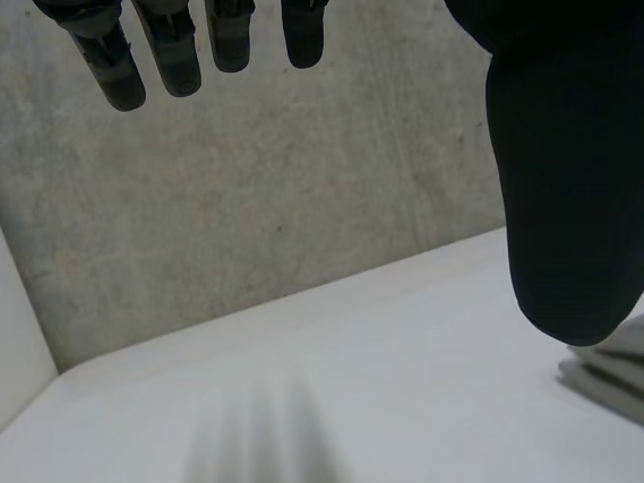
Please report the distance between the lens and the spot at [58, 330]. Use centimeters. 62.2 cm
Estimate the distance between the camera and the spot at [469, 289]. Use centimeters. 49.4 cm
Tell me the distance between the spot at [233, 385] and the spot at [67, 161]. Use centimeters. 40.1 cm
